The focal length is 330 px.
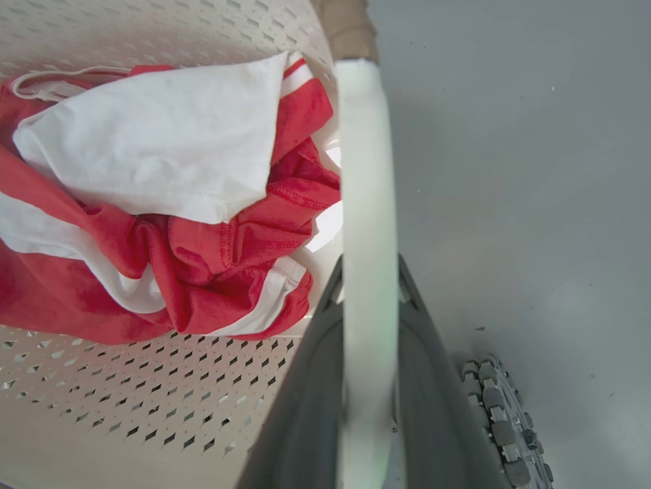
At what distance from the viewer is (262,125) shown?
16.2 cm

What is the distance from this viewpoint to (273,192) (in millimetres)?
183

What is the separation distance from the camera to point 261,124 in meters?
0.162

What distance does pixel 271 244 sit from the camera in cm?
19.3
